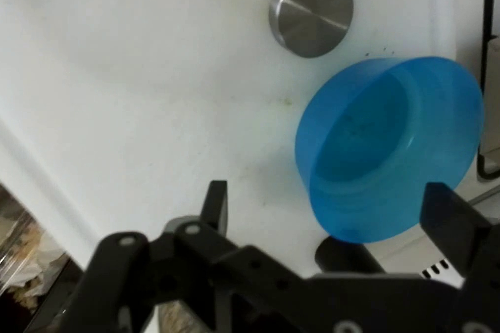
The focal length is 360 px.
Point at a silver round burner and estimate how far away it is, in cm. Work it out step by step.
Position in the image: (313, 0)
Edges: (269, 17), (352, 17)
Size in pixels = 352 - 269 = 83 px
Real size ≈ 4.5 cm
Depth = focal length × real size / size in pixels = 360 × 4.5 / 83 = 19.5 cm
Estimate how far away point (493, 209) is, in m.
0.398
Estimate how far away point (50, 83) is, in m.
0.178
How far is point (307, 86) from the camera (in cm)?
22.3
